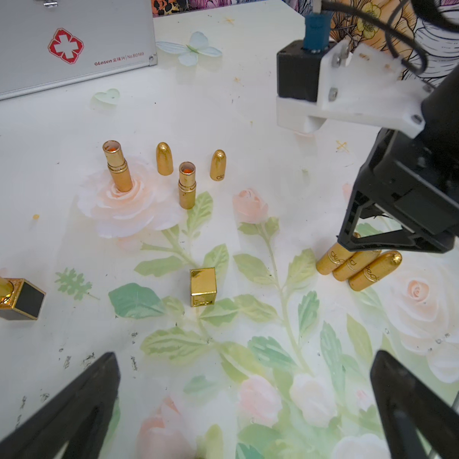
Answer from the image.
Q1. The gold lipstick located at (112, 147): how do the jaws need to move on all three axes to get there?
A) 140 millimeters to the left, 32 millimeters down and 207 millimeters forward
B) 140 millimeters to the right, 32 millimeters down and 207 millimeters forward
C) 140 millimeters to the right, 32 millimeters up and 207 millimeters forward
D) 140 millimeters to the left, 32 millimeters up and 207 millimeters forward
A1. D

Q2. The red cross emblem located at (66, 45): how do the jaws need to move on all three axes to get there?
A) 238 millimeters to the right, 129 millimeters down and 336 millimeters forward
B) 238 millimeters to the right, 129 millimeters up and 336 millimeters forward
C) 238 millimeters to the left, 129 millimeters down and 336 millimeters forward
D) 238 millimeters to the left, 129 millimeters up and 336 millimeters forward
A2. D

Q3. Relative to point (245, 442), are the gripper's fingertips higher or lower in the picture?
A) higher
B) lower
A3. A

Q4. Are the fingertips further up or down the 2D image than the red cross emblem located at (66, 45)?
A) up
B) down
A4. B

